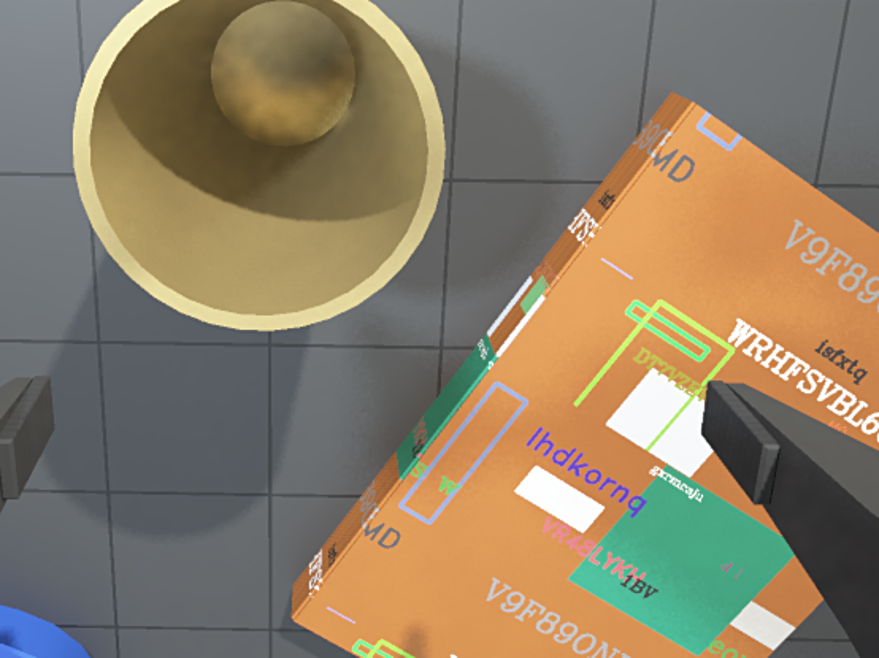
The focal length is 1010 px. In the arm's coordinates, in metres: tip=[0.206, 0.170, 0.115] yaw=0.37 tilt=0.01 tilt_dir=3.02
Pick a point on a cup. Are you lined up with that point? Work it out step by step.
Cup: at (259, 146)
Going straight down, the gripper lands at: (353, 180)
Error right in the image ≈ -0.027 m
Error up in the image ≈ 0.011 m
Image right, in the arm's axes = (cos(yaw), sin(yaw)) = (cos(0.37), sin(0.37)) = (0.932, 0.362)
Image up, in the arm's axes = (-sin(yaw), cos(yaw)) = (-0.362, 0.932)
Move = error right · image right + error up · image up = -0.027 · (0.932, 0.362) + 0.011 · (-0.362, 0.932) = (-0.029, 0.000) m
Goal = tip + move = (0.206, 0.170) + (-0.029, 0.000) = (0.177, 0.170) m
Length of the move = √((-0.029)² + 0.000²) = 0.029 m
Lined up (within 0.02 m)? 0.029 ≥ 0.02, so no
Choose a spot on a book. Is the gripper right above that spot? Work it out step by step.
Book: at (603, 416)
Going straight down, the gripper lands at: (353, 180)
Error right in the image ≈ 0.074 m
Error up in the image ≈ -0.066 m
Image right, in the arm's axes = (cos(yaw), sin(yaw)) = (cos(0.37), sin(0.37)) = (0.932, 0.362)
Image up, in the arm's axes = (-sin(yaw), cos(yaw)) = (-0.362, 0.932)
Move = error right · image right + error up · image up = 0.074 · (0.932, 0.362) + (-0.066) · (-0.362, 0.932) = (0.093, -0.035) m
Goal = tip + move = (0.206, 0.170) + (0.093, -0.035) = (0.299, 0.135) m
Length of the move = √(0.093² + (-0.035)²) = 0.099 m
Lined up (within 0.02 m)? 0.099 ≥ 0.02, so no
